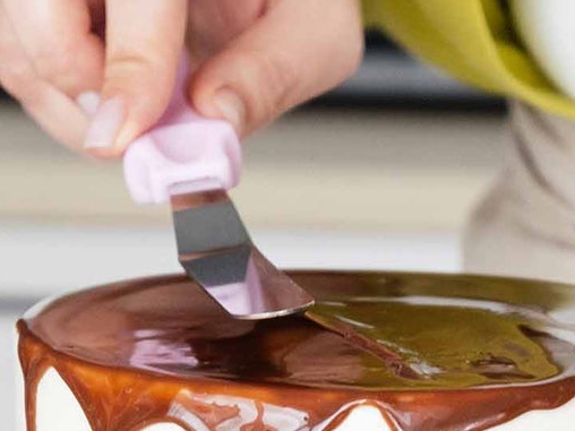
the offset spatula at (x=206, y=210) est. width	0.022 meters
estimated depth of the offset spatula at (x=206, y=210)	0.929 meters
